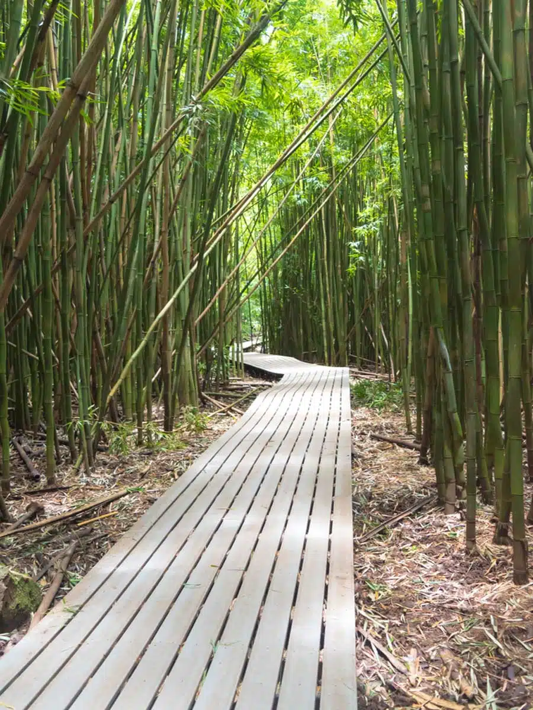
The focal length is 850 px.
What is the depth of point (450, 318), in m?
4.70
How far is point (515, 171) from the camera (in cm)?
389.2
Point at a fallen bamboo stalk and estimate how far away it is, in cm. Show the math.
Pixel: (54, 585)
Endpoints: (31, 628), (76, 539)
Apparent size = √((76 - 31)² + (628 - 539)²) = 100 px
Physical size ≈ 48.0 cm
Distance from the camera = focal length · physical size / apparent size = 850 · 48.0 / 100 = 408.0 cm
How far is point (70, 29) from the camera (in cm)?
513.0
